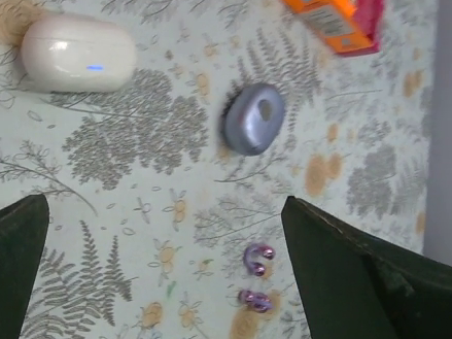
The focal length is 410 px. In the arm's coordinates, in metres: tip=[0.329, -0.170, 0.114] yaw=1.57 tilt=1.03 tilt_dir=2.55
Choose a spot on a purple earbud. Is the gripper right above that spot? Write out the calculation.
Purple earbud: pixel (257, 302)
Going straight down, the gripper lands at: (40, 176)
Error right in the picture ≈ 0.189 m
Error up in the picture ≈ -0.126 m
Picture right, in the arm's axes = (cos(yaw), sin(yaw)) = (cos(1.57), sin(1.57)) = (0.001, 1.000)
Picture up, in the arm's axes = (-sin(yaw), cos(yaw)) = (-1.000, 0.001)
Move = error right × picture right + error up × picture up = 0.189 × (0.001, 1.000) + (-0.126) × (-1.000, 0.001) = (0.126, 0.189) m
Goal = tip + move = (0.329, -0.170) + (0.126, 0.189) = (0.455, 0.019) m
Length of the move = √(0.126² + 0.189²) = 0.227 m
Lined up (within 0.02 m)? 0.227 ≥ 0.02, so no
